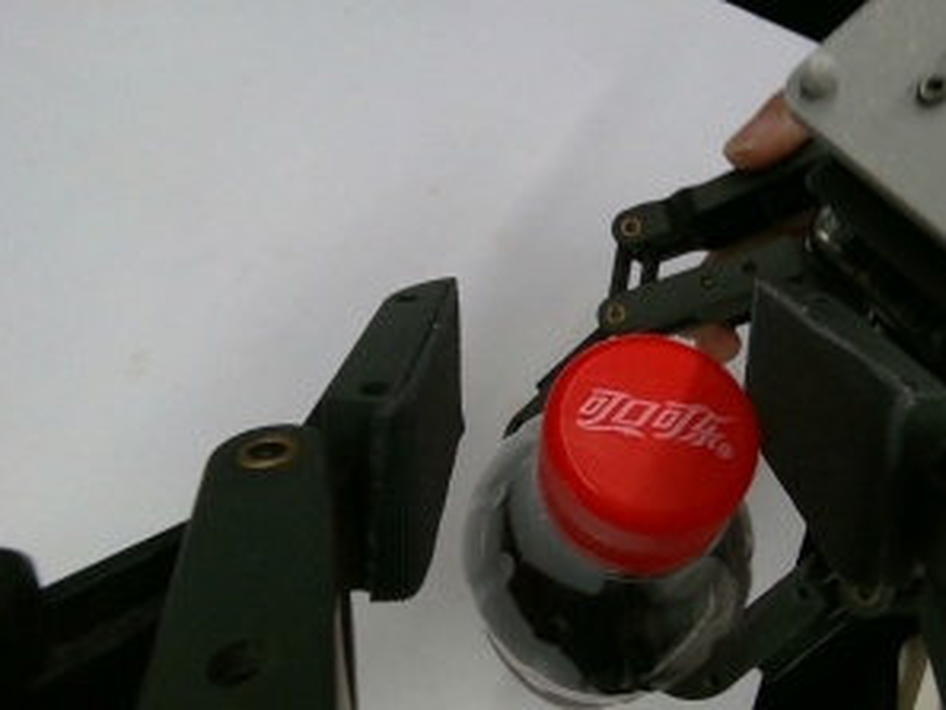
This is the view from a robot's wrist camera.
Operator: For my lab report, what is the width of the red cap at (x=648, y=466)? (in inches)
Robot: 1.1 in
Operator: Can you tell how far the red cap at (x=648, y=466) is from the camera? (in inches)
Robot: 3.5 in
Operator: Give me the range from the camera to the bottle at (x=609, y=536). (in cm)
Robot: 8.8 cm
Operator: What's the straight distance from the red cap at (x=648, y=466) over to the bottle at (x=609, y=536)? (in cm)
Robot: 1.0 cm
